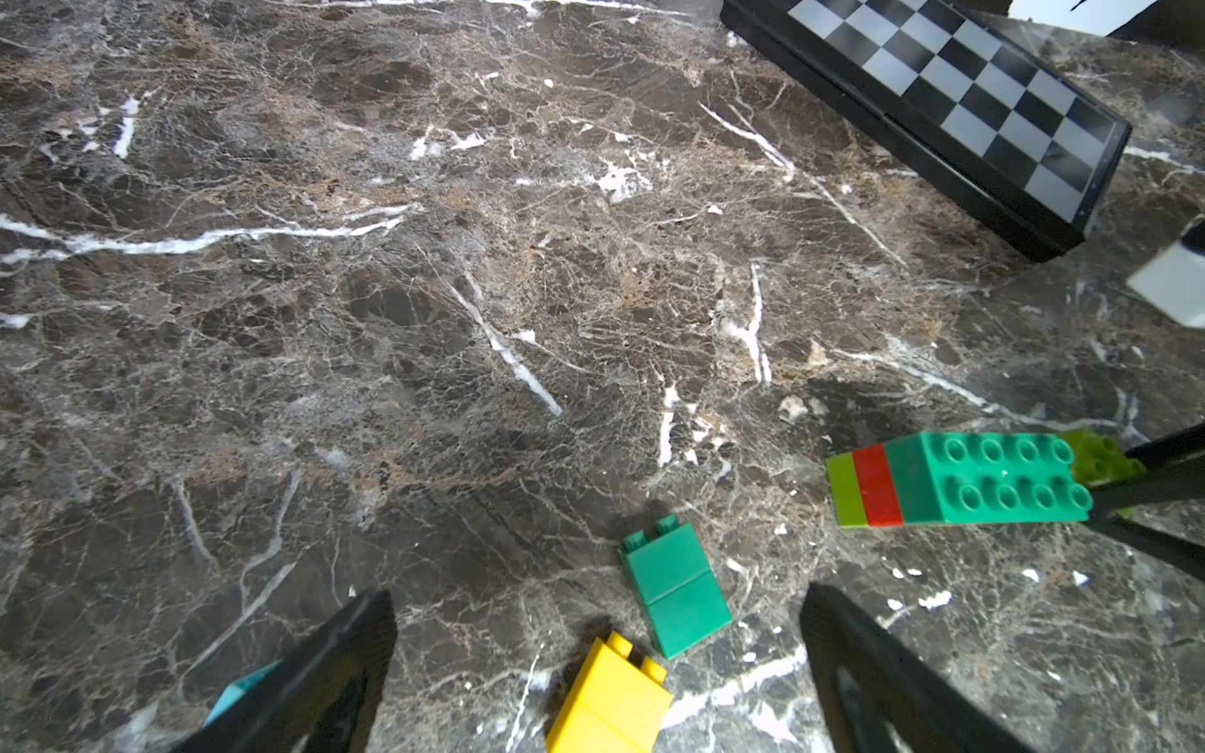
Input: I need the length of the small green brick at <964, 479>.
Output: About 0.068 m
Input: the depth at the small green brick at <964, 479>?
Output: About 0.158 m
